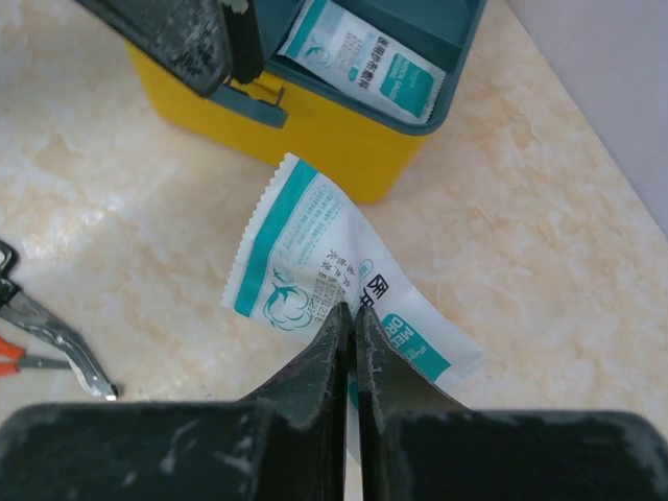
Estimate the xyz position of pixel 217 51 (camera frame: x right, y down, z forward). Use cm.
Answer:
(-3.0, -5.2, 12.1)

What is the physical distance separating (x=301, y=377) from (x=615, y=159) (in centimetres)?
47.1

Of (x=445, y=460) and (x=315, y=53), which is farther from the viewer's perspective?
(x=315, y=53)

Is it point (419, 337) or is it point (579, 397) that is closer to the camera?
point (419, 337)

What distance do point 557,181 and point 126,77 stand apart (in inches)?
15.53

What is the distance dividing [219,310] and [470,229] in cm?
22.0

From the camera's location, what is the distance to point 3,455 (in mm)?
34

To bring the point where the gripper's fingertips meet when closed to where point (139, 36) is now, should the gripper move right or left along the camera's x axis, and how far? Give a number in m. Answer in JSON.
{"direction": "left", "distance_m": 0.056}

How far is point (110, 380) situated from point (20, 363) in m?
0.06

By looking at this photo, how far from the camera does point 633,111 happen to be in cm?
40.1

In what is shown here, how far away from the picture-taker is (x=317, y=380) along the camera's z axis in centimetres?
8.6

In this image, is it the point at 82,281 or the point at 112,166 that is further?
the point at 112,166

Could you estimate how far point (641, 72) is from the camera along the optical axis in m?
0.38

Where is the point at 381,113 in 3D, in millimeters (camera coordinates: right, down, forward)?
(27, -78, 258)

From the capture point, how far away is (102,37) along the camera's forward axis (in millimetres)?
388

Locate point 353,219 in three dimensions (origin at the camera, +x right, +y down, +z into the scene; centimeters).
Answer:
(0.6, -1.0, 14.4)

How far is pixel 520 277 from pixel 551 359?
0.243 ft

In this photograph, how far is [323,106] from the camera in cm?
26.6

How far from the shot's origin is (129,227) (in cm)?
34.7

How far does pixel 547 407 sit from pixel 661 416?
0.11 meters

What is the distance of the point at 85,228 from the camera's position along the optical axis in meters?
0.34

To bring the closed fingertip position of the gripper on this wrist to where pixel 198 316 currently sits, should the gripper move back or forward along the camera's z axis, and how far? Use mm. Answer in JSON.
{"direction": "forward", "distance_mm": 188}

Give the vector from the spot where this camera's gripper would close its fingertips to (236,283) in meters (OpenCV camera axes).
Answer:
(-0.039, -0.011, 0.005)

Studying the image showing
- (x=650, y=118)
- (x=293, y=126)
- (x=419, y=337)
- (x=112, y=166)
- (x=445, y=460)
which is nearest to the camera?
(x=445, y=460)

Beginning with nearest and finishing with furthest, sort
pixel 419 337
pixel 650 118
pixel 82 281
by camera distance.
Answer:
pixel 419 337
pixel 82 281
pixel 650 118

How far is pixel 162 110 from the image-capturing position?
35.5 cm

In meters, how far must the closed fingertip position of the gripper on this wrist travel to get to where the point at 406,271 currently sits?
0.23
